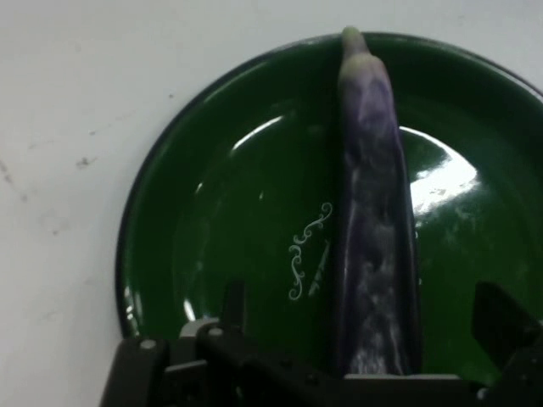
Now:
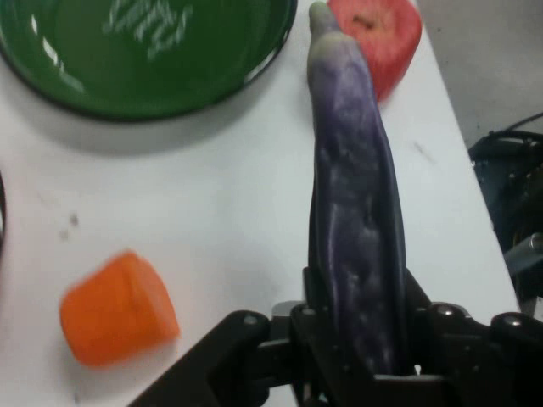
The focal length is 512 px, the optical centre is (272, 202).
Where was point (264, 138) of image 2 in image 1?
out of view
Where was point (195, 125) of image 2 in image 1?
out of view
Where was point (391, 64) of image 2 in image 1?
out of view
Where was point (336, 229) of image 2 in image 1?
moved
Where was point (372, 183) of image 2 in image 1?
moved
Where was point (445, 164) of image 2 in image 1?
out of view
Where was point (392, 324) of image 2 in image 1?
moved
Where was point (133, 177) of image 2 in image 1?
out of view
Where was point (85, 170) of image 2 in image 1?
out of view
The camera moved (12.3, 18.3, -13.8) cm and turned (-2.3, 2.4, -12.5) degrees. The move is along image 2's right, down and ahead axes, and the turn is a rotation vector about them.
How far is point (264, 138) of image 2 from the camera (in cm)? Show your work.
In image 1: out of view, so can't triangulate
Depth by eye ~ 37.1 cm
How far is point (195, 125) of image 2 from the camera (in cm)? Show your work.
In image 1: out of view, so can't triangulate
Depth by eye ~ 37.3 cm
